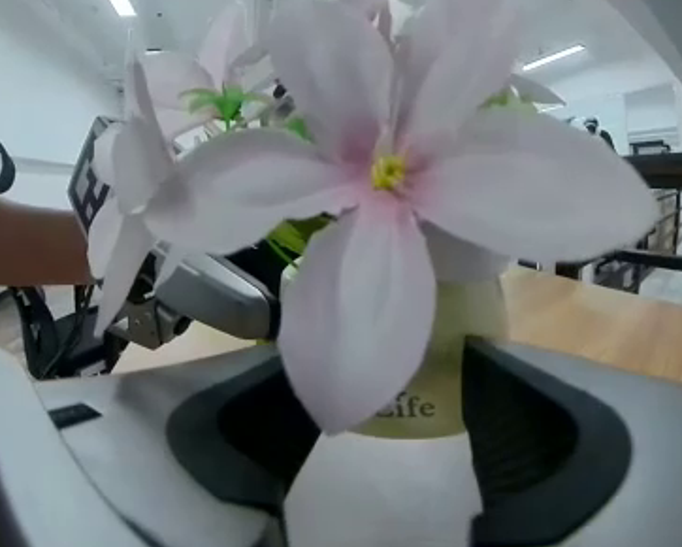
I'm wondering how far pixel (632, 308) is from pixel (603, 293). Give it in inches. Round it. Tell me briefly.
They're about 3 inches apart.
camera to pixel (573, 276) distance pls
Give it in inches. Round it. Tell me briefly.
Close to 25 inches.
What's the camera's distance to pixel (617, 33)? Give it in inches. Round it. Tell me briefly.
About 75 inches.
is pixel (632, 308) further away than 9.6 inches from cam
Reply YES or NO.
YES
Please report the distance between the lens and pixel (624, 38). Give it in inches. Round it. Tell me briefly.
Depth: 74 inches.
What is the depth value of pixel (603, 293)? Give it in inches. Round it. Tell me briefly.
About 16 inches.
What's the z-distance of pixel (571, 36) from the camera? Give it in inches. Round it. Tell me briefly.
The depth is 99 inches.
